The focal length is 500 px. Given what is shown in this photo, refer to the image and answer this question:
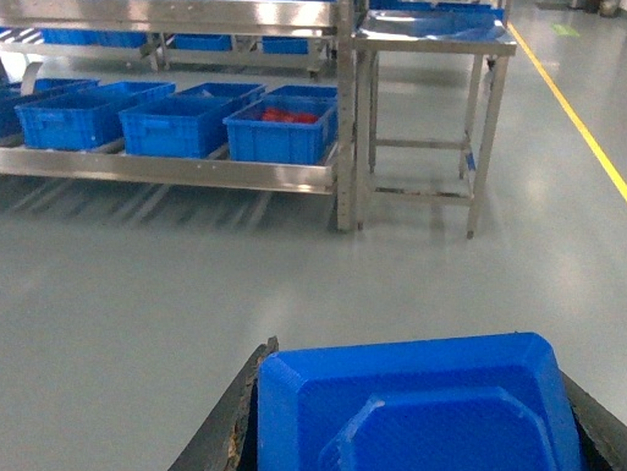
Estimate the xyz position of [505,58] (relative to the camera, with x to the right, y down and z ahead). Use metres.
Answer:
(0.653, -0.605, 1.653)

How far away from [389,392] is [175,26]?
5.825 feet

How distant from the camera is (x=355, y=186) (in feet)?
6.877

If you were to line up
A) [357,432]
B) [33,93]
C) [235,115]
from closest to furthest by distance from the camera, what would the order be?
[357,432] < [235,115] < [33,93]

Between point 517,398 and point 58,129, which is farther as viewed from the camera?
point 58,129

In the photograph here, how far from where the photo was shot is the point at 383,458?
6.1 cm

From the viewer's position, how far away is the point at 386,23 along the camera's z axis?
1956 mm

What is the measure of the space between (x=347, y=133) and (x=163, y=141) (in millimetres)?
714

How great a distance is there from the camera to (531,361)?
2.69 inches

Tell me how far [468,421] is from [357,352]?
18 millimetres

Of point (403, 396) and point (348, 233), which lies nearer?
point (403, 396)

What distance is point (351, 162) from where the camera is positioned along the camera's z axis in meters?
1.938

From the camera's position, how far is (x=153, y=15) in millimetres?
1635

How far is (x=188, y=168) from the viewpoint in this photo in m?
1.925

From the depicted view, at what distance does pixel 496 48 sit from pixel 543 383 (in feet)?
5.883

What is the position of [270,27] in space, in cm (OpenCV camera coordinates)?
(-13.2, -65.2, 157.8)

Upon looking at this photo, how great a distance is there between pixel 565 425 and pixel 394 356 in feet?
0.103

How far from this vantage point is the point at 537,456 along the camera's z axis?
0.201ft

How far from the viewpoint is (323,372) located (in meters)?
0.067

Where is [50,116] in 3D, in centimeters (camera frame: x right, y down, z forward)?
(-102.4, -46.3, 201.6)

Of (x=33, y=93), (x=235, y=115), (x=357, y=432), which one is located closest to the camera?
(x=357, y=432)

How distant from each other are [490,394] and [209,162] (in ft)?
6.239

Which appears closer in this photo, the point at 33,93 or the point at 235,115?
the point at 235,115
